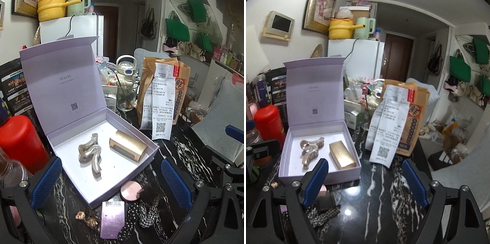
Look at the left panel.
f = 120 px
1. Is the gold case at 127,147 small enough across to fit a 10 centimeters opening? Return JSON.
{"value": true}
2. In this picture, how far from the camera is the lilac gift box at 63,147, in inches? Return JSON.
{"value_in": 13.8}
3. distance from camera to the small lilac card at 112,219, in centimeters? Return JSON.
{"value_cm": 19.9}
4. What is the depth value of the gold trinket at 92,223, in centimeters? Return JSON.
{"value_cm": 18.4}
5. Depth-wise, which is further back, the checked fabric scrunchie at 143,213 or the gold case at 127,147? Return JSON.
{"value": "gold case"}
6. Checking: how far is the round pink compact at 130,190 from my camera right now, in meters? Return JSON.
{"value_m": 0.248}
